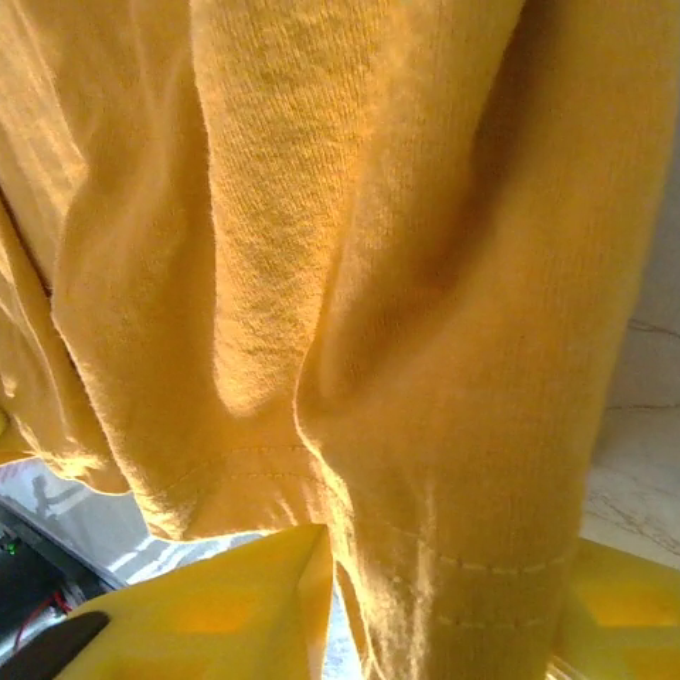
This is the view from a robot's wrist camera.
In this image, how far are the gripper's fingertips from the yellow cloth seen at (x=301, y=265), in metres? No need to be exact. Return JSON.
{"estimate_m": 0.05}
